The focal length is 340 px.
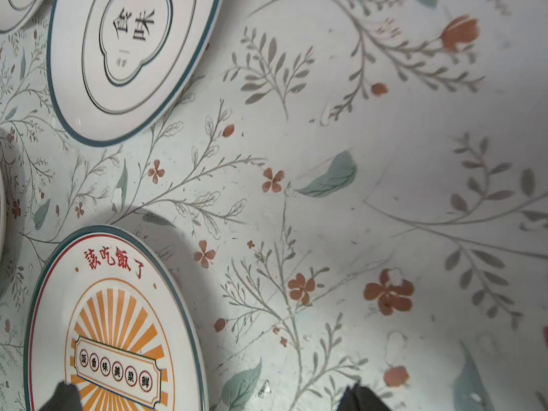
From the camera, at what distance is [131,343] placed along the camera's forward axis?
0.646 ft

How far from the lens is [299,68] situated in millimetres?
170

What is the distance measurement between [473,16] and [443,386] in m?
0.127

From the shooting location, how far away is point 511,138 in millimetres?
133

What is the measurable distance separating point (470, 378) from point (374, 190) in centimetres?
7.0

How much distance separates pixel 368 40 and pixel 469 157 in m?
0.062

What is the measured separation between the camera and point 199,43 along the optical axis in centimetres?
17.9

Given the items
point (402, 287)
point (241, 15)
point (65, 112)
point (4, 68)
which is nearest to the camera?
point (402, 287)

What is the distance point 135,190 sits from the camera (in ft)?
0.712

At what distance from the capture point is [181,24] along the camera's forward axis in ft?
0.684

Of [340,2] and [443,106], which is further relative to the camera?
[340,2]

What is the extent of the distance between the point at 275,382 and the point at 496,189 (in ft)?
0.379

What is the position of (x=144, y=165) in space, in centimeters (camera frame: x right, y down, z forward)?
(-8.8, -2.5, 21.6)

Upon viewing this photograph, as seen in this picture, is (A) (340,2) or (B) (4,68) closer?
(A) (340,2)

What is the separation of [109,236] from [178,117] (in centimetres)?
8.4

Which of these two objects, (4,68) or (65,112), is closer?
(65,112)

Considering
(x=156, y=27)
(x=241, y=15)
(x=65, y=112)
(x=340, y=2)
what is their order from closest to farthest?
1. (x=340, y=2)
2. (x=241, y=15)
3. (x=156, y=27)
4. (x=65, y=112)

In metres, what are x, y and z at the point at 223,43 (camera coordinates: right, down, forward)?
(-0.030, -0.087, 0.194)

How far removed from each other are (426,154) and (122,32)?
8.42 inches

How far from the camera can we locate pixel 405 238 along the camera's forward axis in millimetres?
143

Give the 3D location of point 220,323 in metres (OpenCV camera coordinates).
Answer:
(-0.030, 0.059, 0.177)

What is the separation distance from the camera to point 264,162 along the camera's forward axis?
174 mm

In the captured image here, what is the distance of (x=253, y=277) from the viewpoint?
0.560ft
